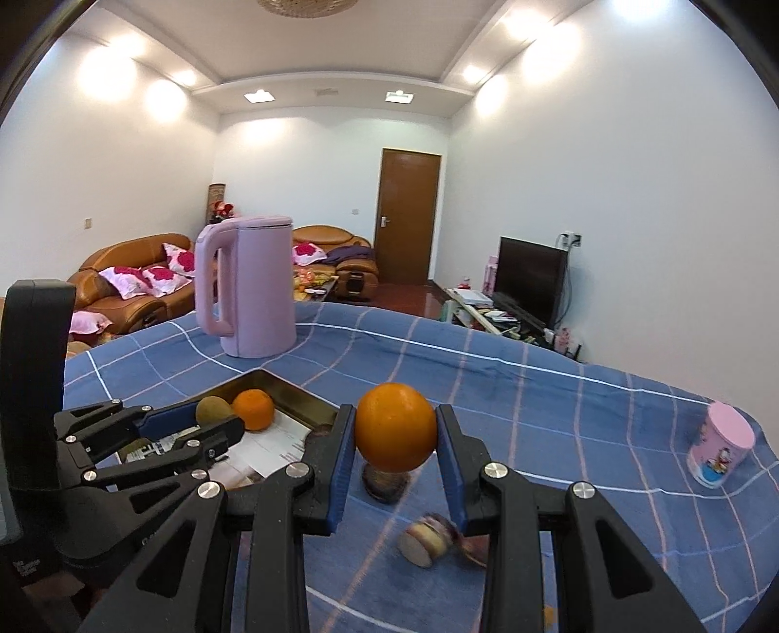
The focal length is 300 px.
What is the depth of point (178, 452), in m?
0.11
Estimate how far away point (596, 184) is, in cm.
118.4
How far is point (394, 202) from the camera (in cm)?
406.1
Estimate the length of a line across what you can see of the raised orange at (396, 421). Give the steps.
Physical span ≈ 3.6 cm
Endpoints: (396, 382), (396, 473)
Span in pixels = 473 − 382 = 91 px
